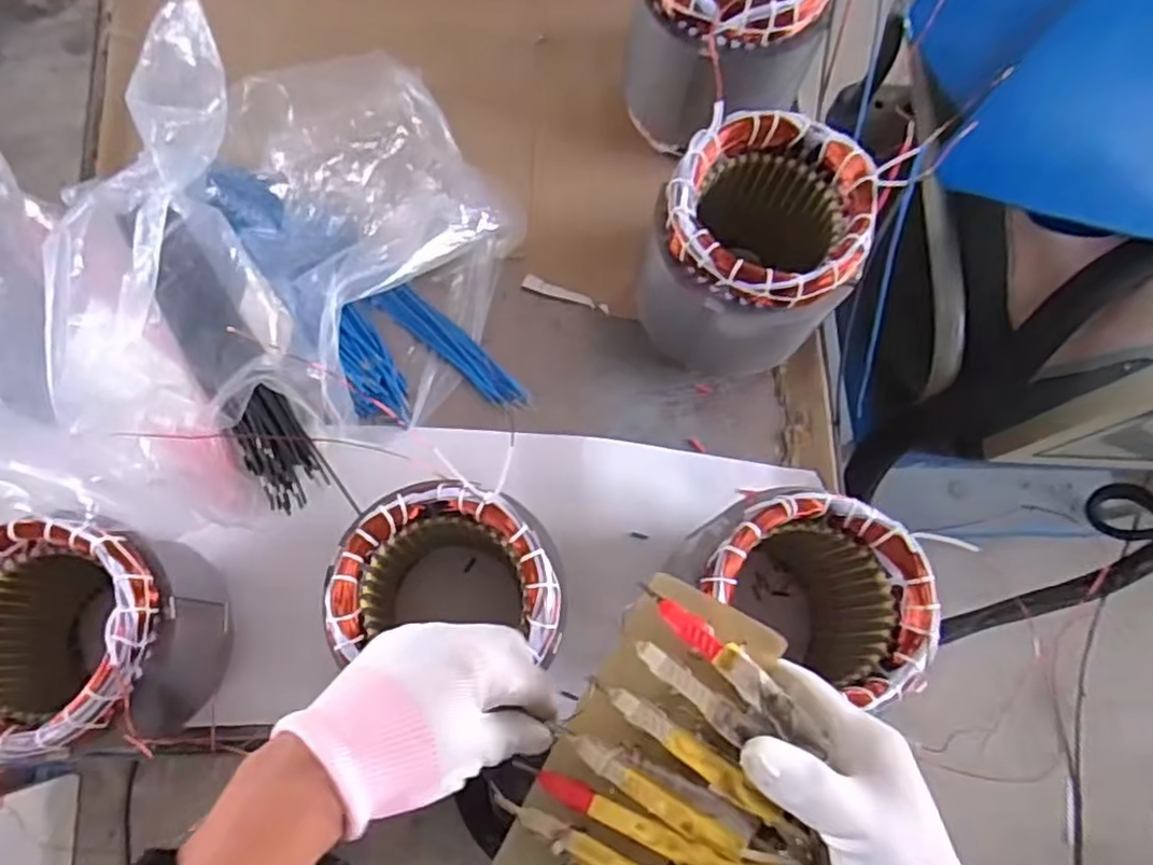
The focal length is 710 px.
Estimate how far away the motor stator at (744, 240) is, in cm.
56.8
